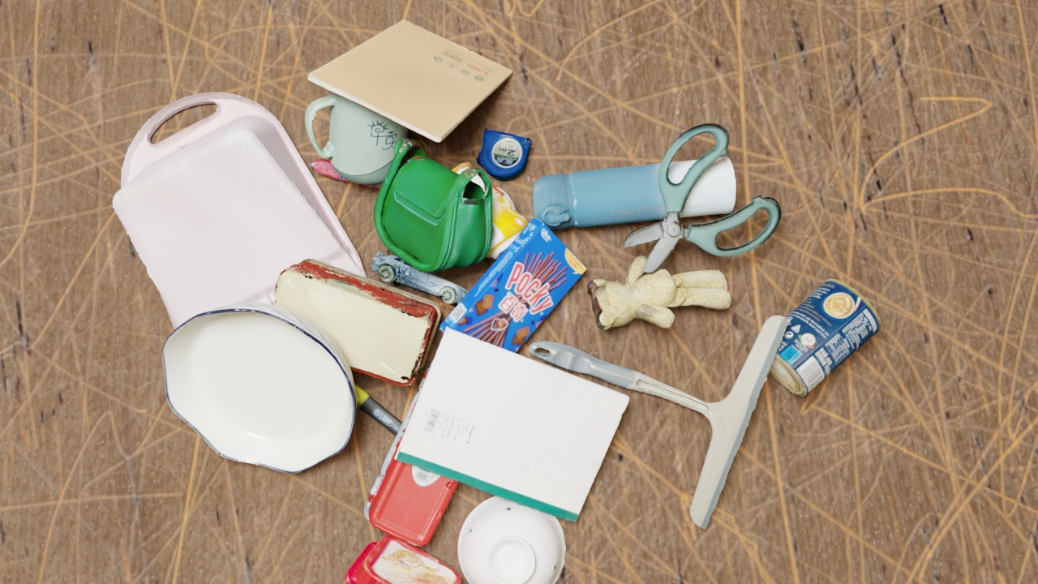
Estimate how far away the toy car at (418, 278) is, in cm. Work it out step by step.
Opposite edges: (371, 260), (459, 301)
Real size ≈ 10.7 cm
Apparent size = √((459 - 371)² + (301 - 260)²) = 97 px
Focal length ≈ 740 px
Distance from the camera = focal length · real size / apparent size = 740 · 10.7 / 97 = 81.6 cm
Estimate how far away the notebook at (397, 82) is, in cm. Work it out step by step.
Opposite edges: (307, 77), (510, 70)
Real size ≈ 21.8 cm
Apparent size = √((510 - 307)² + (77 - 70)²) = 203 px
Distance from the camera = focal length · real size / apparent size = 740 · 21.8 / 203 = 79.5 cm
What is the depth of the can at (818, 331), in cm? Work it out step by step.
Opposite edges: (773, 377), (863, 297)
Real size ≈ 12.8 cm
Apparent size = √((863 - 773)² + (377 - 297)²) = 120 px
Distance from the camera = focal length · real size / apparent size = 740 · 12.8 / 120 = 78.9 cm
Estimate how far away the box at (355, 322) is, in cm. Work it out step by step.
Opposite edges: (275, 289), (432, 343)
Real size ≈ 17.7 cm
Apparent size = √((432 - 275)² + (343 - 289)²) = 166 px
Distance from the camera = focal length · real size / apparent size = 740 · 17.7 / 166 = 78.9 cm
